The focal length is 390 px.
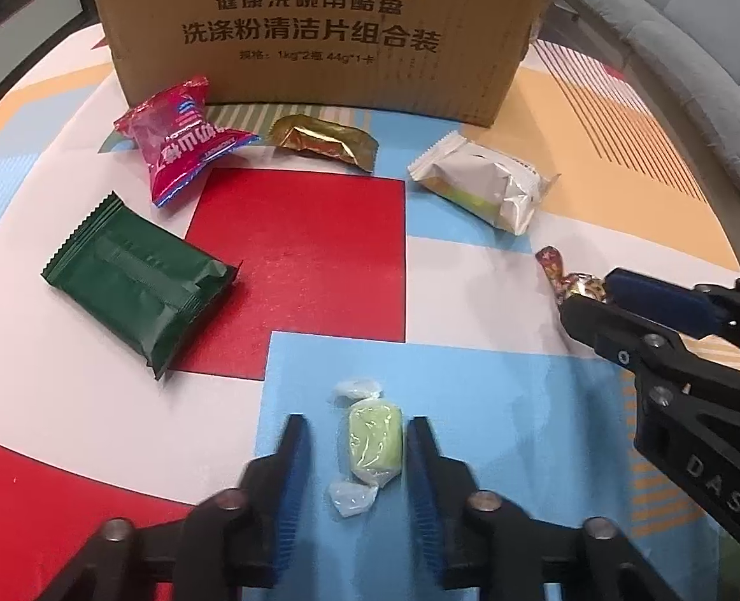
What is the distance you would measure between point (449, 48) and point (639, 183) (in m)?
0.170

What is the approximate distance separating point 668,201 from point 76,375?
37.4 centimetres

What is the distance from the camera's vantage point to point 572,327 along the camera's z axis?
14.2 centimetres

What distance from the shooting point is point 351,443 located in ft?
0.385

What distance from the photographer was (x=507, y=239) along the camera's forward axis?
17.8cm

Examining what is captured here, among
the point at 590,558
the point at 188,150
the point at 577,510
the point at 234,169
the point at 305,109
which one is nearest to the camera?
the point at 590,558

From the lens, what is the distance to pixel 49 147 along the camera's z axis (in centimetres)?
18.8

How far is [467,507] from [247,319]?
0.105 meters

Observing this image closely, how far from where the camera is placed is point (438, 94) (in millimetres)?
201

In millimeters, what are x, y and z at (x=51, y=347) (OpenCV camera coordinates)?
(-137, 17, 127)

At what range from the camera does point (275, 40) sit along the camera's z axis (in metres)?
0.170

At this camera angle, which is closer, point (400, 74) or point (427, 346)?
point (427, 346)

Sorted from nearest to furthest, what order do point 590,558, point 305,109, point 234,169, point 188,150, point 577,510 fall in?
point 590,558
point 577,510
point 188,150
point 234,169
point 305,109

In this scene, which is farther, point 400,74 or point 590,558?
point 400,74

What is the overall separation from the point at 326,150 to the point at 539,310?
0.124 meters

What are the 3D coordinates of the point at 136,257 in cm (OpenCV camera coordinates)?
(-9.6, -1.9, 14.1)

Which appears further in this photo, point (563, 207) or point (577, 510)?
point (563, 207)

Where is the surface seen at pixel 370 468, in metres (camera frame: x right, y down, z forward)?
(0.000, 0.052, 0.113)

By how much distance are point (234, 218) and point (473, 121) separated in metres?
0.153

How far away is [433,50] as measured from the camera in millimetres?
174

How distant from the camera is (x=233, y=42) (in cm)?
16.8

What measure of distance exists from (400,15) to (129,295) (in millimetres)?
178

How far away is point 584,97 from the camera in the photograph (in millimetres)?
280
